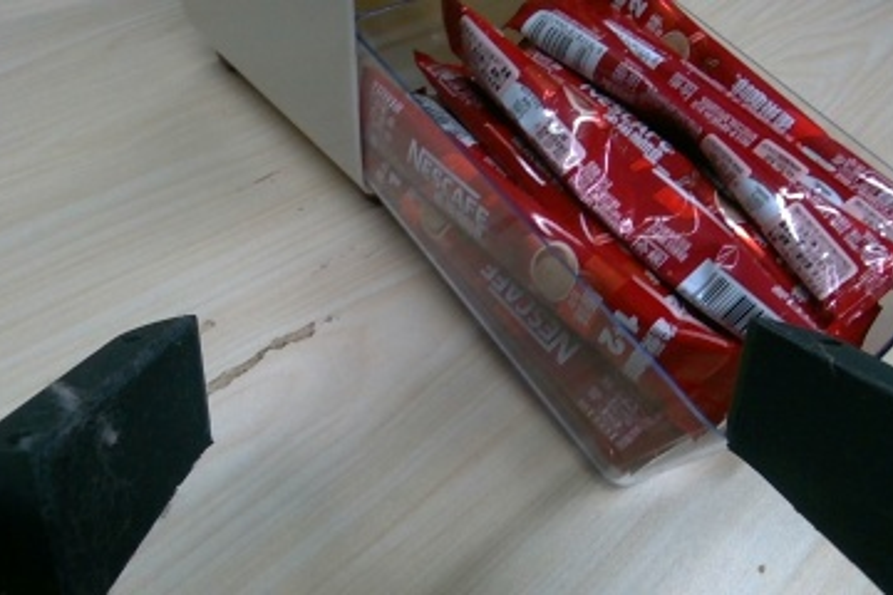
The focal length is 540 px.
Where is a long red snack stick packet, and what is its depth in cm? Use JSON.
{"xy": [673, 234], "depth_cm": 14.3}
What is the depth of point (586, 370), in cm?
15.9
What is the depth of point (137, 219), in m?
0.226
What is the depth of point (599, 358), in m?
0.148
